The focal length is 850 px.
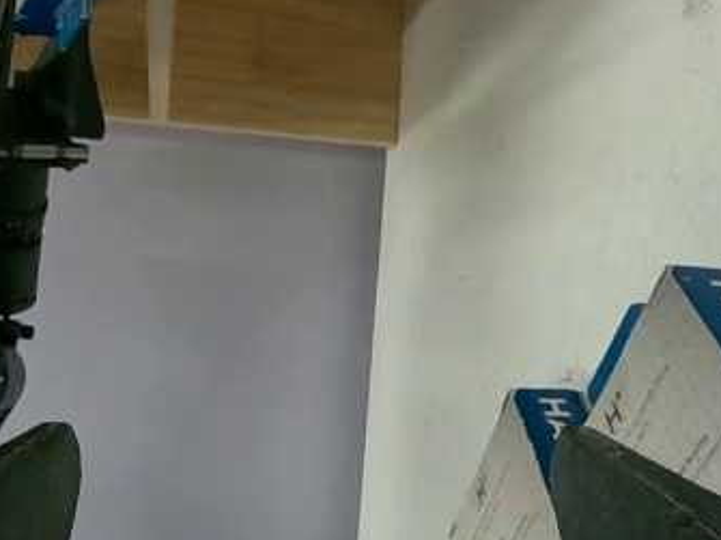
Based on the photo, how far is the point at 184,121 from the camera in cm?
71.7

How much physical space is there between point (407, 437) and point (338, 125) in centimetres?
28.0

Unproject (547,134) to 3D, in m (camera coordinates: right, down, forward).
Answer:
(0.097, -0.070, 0.452)

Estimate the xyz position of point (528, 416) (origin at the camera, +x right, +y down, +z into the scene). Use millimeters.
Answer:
(73, 64, 369)

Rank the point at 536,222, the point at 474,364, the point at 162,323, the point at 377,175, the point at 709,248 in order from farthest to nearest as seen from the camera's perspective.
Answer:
the point at 377,175 > the point at 162,323 > the point at 474,364 > the point at 536,222 > the point at 709,248

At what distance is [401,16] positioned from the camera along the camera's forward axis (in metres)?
0.775

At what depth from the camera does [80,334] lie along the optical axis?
0.774 meters

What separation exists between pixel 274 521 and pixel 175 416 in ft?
0.468

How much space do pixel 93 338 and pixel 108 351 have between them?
0.060ft

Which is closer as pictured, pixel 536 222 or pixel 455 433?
pixel 536 222

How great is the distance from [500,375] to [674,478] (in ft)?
1.234

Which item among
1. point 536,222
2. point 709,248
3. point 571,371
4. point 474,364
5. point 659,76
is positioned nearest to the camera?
point 709,248

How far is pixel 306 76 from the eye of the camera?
0.748 meters

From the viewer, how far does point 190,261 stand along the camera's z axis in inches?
31.44

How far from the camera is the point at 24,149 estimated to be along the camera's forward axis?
470mm

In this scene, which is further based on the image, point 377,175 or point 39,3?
point 377,175

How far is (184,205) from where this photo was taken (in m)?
0.798

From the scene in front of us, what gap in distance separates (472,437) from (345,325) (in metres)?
0.330

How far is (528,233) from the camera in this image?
46.5 centimetres

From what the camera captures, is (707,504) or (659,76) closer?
(707,504)

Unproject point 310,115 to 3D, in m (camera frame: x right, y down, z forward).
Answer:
(-0.044, -0.134, 0.746)

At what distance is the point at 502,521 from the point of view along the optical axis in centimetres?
37.7
